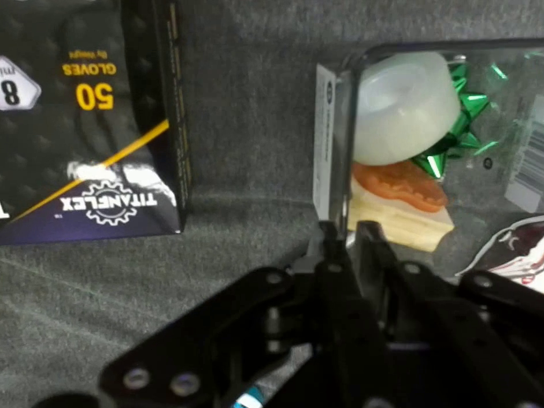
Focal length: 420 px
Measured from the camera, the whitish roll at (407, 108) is 0.192 m away.
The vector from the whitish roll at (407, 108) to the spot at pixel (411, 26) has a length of 0.054 m.
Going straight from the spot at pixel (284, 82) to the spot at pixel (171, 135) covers 0.077 m.
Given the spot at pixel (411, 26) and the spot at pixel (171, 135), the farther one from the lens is the spot at pixel (411, 26).
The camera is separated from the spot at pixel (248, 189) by 0.244 m.
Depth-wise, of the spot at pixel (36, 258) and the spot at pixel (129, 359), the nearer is the spot at pixel (129, 359).
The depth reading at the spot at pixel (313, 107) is 0.229 m.
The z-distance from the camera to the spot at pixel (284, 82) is 0.221 m.
